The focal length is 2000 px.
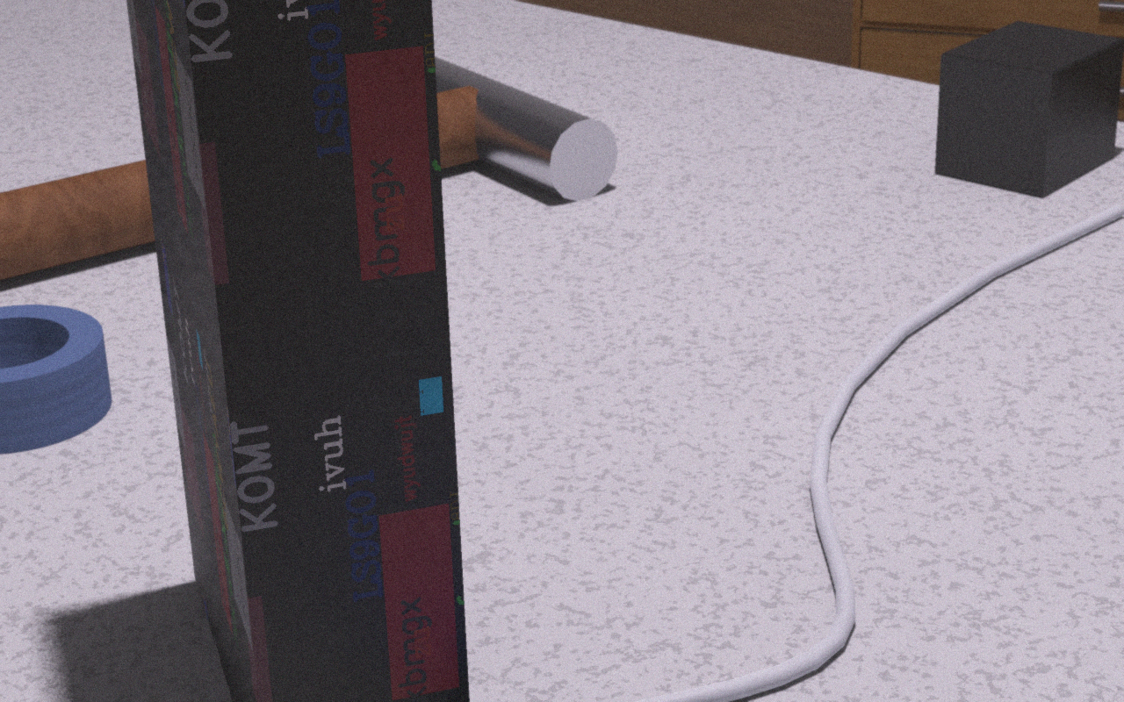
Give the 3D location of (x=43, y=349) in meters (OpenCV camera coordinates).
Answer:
(-0.134, 0.000, 0.517)

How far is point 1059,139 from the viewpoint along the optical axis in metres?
0.626

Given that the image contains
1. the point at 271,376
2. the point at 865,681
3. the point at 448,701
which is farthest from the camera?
the point at 865,681

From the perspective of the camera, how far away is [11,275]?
0.583 metres

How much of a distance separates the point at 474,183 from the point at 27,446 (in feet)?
0.695

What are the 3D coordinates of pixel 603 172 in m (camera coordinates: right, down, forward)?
(0.013, -0.057, 0.640)

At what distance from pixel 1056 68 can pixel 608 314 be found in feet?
0.560

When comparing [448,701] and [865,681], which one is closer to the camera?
[448,701]

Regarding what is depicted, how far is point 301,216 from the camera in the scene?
0.998 feet

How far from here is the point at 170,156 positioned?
34.0cm

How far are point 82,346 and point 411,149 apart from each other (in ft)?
0.709

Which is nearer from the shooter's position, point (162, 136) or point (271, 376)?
point (271, 376)

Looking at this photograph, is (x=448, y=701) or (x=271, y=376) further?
(x=448, y=701)

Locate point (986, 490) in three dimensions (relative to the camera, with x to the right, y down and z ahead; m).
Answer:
(0.097, 0.032, 0.456)

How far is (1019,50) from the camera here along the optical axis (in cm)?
63.5

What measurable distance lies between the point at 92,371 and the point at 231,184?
20.9 cm

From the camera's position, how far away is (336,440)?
0.321 m

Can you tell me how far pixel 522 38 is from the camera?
815 mm

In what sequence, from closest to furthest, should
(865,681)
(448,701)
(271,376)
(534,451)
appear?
(271,376) < (448,701) < (865,681) < (534,451)

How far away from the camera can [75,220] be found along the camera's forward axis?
23.01 inches

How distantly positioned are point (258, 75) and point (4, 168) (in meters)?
0.416

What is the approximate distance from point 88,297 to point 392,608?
0.268 metres

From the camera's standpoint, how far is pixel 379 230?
0.309 m
